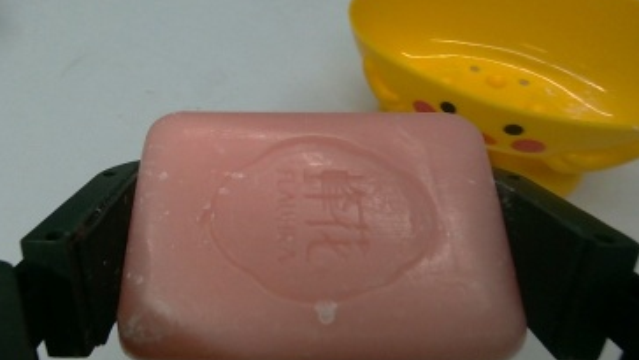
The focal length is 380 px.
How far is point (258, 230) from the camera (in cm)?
7.4
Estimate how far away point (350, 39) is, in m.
0.232
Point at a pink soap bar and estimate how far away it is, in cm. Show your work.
Position in the image: (318, 255)
Opposite edges: (130, 237), (504, 237)
Size in the image = 504 - 130 = 374 px
Actual size ≈ 7.4 cm
Depth = focal length · actual size / size in the image = 380 · 7.4 / 374 = 7.5 cm
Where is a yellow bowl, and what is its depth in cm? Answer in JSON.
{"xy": [504, 48], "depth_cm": 16.6}
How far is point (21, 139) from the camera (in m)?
0.223
